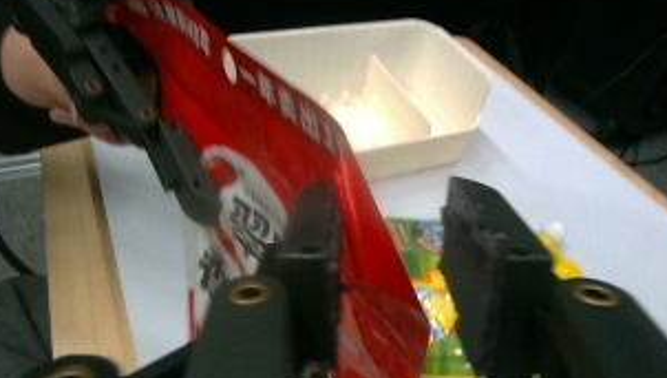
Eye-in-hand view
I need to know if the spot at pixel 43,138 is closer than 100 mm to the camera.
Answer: no
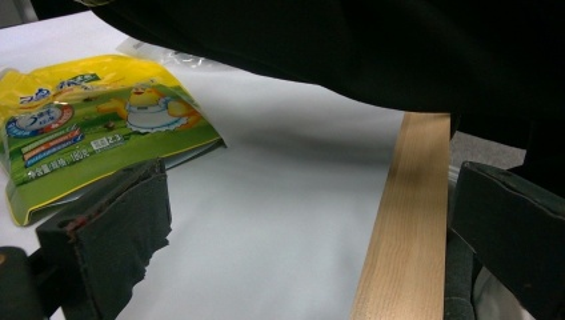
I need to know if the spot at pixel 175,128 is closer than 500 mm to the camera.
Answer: yes
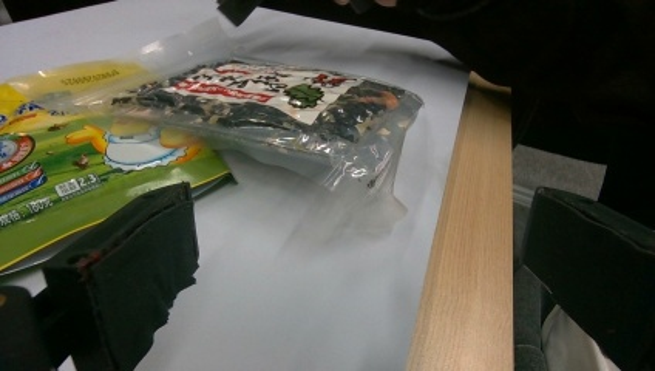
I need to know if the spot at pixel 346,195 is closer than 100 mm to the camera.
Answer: no
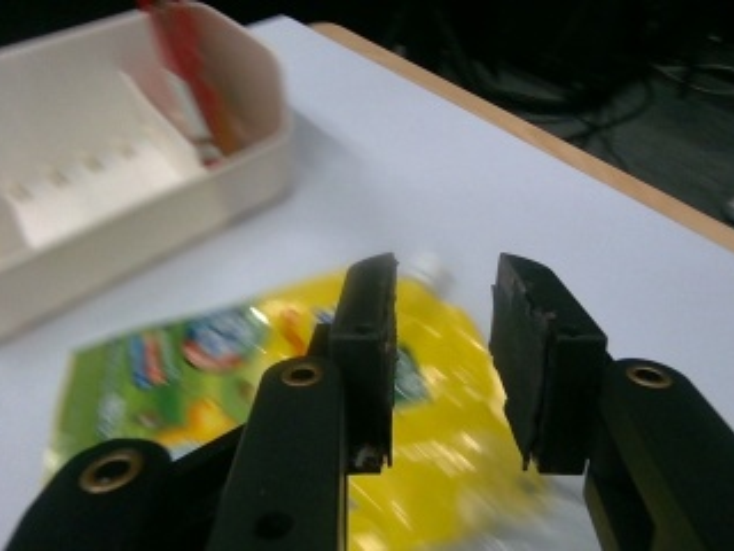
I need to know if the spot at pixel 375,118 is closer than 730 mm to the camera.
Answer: yes
